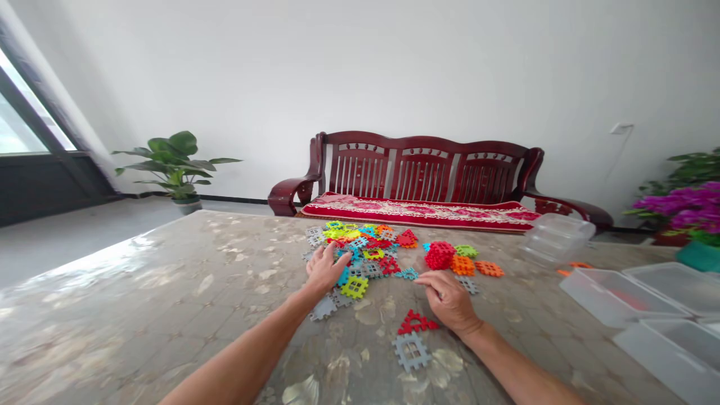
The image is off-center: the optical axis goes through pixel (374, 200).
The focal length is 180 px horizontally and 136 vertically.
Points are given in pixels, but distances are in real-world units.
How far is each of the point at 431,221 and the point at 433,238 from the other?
14.31 inches

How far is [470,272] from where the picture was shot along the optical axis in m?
0.459

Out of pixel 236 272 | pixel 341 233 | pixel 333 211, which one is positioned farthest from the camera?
pixel 333 211

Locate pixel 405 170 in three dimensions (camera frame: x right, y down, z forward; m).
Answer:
(0.247, -0.310, 1.402)

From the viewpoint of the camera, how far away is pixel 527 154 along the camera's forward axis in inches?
52.88

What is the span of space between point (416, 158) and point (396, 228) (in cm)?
95.0

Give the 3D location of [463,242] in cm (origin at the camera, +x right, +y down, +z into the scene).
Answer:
(31.4, 19.6, 62.0)

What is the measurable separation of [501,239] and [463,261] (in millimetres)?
297

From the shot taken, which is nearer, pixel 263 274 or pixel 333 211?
pixel 263 274

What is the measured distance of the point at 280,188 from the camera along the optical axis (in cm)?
92.9

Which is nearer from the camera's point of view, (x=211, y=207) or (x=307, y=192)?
(x=307, y=192)

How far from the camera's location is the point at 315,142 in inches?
51.02

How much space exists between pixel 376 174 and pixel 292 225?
0.922 metres

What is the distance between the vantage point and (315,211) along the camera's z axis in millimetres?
1029

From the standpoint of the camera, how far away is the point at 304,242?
547 mm

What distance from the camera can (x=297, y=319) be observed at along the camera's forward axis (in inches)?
10.56

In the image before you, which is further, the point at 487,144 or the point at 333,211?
the point at 487,144

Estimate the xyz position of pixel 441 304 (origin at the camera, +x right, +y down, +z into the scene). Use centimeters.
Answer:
(12.1, 24.8, 31.7)

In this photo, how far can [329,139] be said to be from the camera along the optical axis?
1.335 m

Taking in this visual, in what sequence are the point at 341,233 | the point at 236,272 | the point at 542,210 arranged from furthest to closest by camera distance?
the point at 542,210 → the point at 341,233 → the point at 236,272

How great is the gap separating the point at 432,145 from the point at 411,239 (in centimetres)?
109.4

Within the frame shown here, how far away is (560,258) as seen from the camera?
51.3 cm

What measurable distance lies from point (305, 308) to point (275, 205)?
790mm
